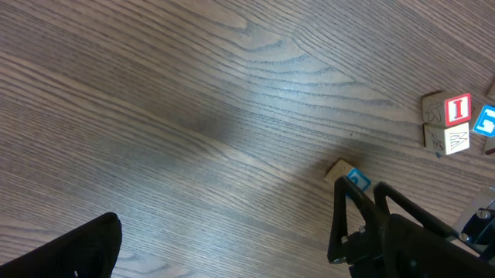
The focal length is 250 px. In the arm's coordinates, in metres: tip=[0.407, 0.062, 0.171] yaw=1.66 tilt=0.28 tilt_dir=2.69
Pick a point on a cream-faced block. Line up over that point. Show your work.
Cream-faced block: pixel (445, 139)
Where the gripper would land: (223, 135)
Error right in the image ≈ 0.242 m
Error up in the image ≈ -0.003 m
Image right, in the arm's axes = (cos(yaw), sin(yaw)) = (cos(1.66), sin(1.66)) = (-0.089, 0.996)
Image up, in the arm's axes = (-sin(yaw), cos(yaw)) = (-0.996, -0.089)
Move = error right * image right + error up * image up = 0.242 * (-0.089, 0.996) + (-0.003) * (-0.996, -0.089) = (-0.019, 0.241) m
New position = tip + move = (0.407, 0.062) + (-0.019, 0.241) = (0.388, 0.303) m
Distance to move = sqrt((-0.019)^2 + 0.241^2) = 0.242 m
Lined up to begin with (within 0.02 m)? 0.242 >= 0.02, so no
